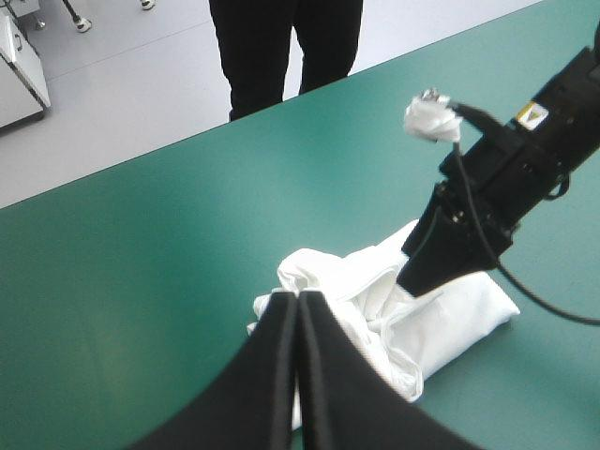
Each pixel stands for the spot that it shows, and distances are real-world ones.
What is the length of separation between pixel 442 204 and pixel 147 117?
193.8 centimetres

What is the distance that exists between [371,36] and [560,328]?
5.851 feet

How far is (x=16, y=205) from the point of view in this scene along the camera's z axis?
707mm

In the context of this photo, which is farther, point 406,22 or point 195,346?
point 406,22

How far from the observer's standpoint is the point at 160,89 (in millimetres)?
2195

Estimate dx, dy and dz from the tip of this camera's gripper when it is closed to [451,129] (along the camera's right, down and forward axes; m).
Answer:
(0.118, -0.087, 0.238)

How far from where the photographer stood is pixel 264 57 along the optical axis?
3.375 feet

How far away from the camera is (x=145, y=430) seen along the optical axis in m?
0.48

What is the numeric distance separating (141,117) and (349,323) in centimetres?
188.7

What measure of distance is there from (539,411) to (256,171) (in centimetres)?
43.9

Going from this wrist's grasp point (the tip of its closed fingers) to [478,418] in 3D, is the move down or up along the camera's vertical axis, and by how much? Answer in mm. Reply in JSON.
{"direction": "down", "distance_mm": 171}

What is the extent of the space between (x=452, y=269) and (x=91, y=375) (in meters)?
0.41

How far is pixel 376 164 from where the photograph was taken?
0.64 meters

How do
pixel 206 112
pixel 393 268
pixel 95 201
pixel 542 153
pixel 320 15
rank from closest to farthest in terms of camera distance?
pixel 542 153
pixel 393 268
pixel 95 201
pixel 320 15
pixel 206 112

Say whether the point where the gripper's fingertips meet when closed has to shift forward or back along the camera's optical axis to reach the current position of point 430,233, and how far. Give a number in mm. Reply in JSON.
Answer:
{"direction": "forward", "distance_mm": 243}

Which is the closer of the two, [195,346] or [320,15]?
[195,346]

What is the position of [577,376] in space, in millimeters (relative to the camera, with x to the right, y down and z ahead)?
(268, 167, 446)

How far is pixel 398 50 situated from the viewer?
6.411 ft

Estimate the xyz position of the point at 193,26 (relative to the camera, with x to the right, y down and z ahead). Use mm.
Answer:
(-542, -929, 2467)

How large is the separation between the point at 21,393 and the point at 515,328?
1.790 feet

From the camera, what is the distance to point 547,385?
446 mm

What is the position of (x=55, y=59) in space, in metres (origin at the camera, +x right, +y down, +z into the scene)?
(-1.283, -0.762, 2.501)

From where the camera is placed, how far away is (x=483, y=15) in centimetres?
198.4

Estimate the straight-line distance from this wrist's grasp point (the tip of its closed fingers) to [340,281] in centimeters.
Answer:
37.3

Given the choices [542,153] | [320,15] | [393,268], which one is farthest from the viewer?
[320,15]

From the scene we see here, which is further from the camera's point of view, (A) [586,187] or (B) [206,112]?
(B) [206,112]

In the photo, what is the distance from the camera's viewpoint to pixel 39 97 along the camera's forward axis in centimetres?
217.7
